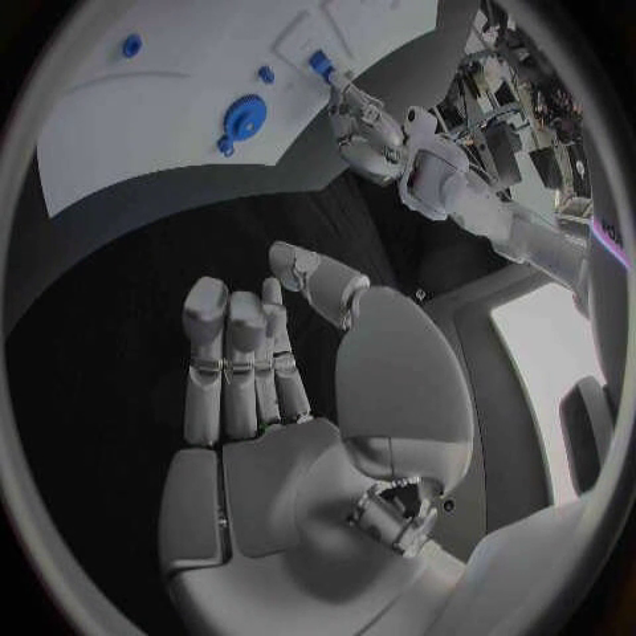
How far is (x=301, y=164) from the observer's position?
1.406 ft

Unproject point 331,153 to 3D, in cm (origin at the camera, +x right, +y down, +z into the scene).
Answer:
(5.9, -41.0, 46.4)

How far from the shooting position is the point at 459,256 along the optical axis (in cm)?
260.0

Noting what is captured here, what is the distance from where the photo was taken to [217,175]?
24.5 centimetres

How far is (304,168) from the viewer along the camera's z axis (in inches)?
18.16

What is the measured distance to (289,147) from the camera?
0.313m

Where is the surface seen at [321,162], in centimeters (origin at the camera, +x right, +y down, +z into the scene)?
(2.6, -39.9, 49.0)

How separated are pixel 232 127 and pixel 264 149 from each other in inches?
4.42

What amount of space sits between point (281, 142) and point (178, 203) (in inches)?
8.20

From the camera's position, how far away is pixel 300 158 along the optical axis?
0.387 metres

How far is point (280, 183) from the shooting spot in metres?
0.456

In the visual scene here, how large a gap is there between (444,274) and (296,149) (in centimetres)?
380.4

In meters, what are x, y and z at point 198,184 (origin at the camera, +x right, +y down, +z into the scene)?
(-0.189, -0.175, 0.226)

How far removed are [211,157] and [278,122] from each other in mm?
117

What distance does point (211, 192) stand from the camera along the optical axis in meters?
0.272

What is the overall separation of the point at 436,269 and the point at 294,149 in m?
3.719

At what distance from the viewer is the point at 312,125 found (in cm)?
28.0
